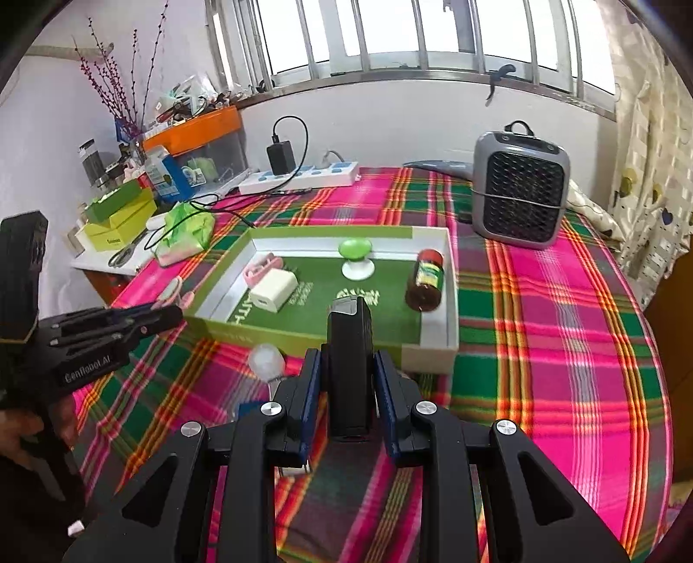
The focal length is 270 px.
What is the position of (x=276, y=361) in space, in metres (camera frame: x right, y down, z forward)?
(-0.052, 0.055, 0.195)

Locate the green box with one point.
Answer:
(451, 303)

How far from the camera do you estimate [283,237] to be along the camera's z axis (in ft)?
1.027

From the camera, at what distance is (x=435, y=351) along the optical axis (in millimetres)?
163

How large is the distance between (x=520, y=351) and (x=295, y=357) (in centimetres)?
18.8

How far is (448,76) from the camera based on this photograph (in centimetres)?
42.6

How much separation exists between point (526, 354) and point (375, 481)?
15.1cm

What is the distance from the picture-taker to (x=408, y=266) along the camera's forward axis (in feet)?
0.891

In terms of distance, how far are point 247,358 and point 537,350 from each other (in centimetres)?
25.1

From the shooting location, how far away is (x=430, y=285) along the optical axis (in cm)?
20.5

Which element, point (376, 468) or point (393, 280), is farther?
point (393, 280)

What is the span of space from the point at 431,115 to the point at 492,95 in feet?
0.544

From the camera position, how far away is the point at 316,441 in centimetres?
16.1

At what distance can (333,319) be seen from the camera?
122 mm

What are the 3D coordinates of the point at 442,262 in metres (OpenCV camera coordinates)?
(0.089, -0.026, 0.233)

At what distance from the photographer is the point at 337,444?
158 millimetres

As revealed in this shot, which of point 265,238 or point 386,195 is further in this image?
point 386,195

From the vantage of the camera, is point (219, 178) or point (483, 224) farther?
point (219, 178)
